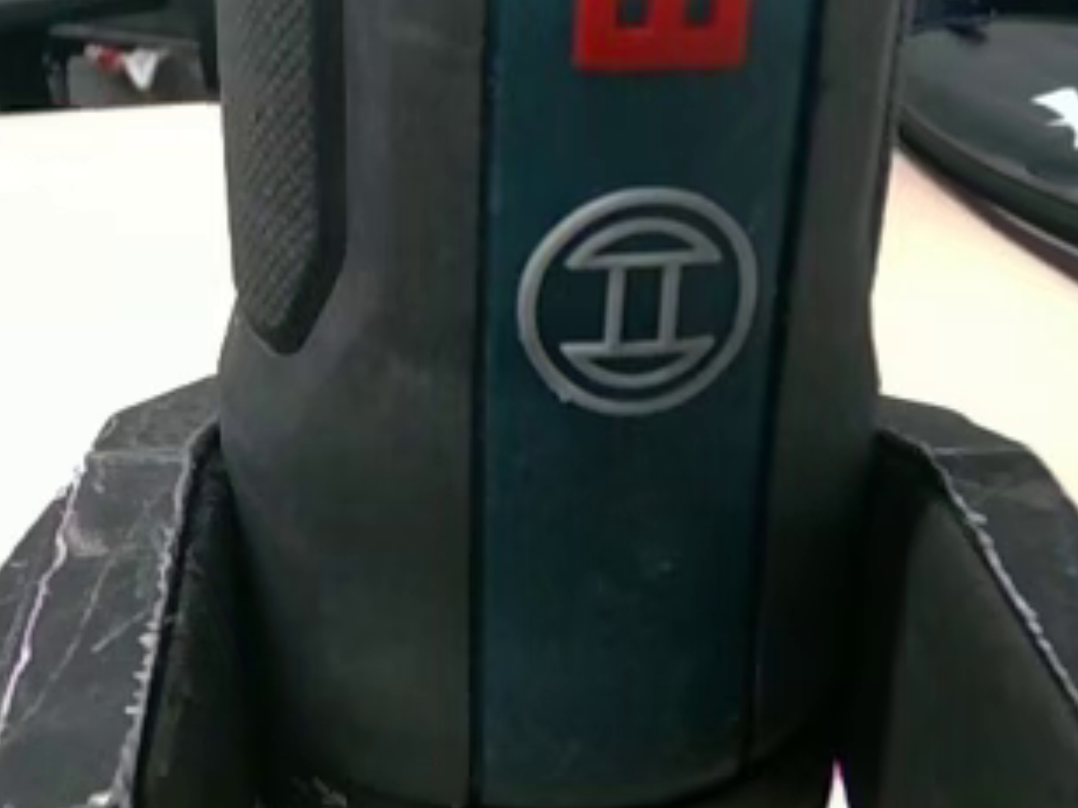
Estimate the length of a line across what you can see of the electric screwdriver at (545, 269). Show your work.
True size ≈ 3.2 cm
Edge pixels: (236, 269), (869, 269)
Apparent size = 869 − 236 = 633 px
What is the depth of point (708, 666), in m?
0.073
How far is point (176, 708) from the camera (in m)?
0.062
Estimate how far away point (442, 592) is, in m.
0.070
